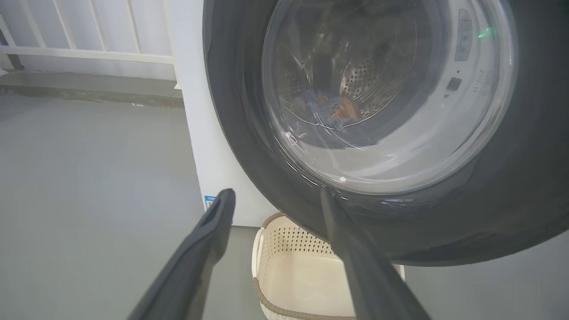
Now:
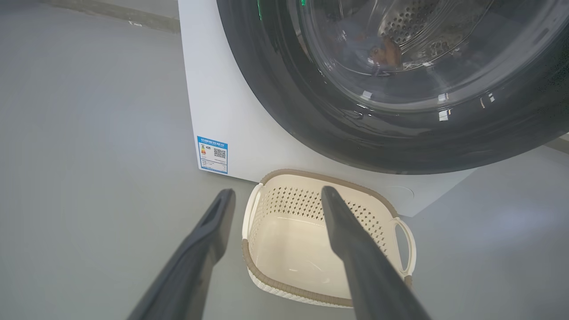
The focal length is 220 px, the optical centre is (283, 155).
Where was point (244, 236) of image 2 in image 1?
[254, 275]
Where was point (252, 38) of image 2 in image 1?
[239, 120]
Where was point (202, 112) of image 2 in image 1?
[206, 175]
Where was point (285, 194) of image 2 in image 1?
[285, 233]
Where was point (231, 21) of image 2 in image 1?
[223, 112]
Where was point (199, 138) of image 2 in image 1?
[206, 197]
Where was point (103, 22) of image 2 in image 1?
[109, 107]
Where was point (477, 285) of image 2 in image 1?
[474, 289]
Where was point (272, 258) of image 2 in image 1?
[282, 295]
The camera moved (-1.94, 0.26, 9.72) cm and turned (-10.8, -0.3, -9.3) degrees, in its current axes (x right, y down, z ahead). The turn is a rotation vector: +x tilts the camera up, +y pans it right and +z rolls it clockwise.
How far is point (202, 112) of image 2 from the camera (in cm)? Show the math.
Match in image 1: (206, 175)
Lens distortion: small
Corrected for the turn = (206, 175) rotated by (10.8, 0.3, 9.3) degrees = (208, 121)
Disparity in y = 121 - 112 = 9 px, too small to triangulate
Estimated depth ~ 40.9 cm
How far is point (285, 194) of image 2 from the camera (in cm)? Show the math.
Match in image 1: (285, 233)
Lens distortion: small
Corrected for the turn = (285, 233) rotated by (10.8, 0.3, 9.3) degrees = (277, 188)
Disparity in x = 277 - 285 = -8 px, too small to triangulate
Estimated depth ~ 48.1 cm
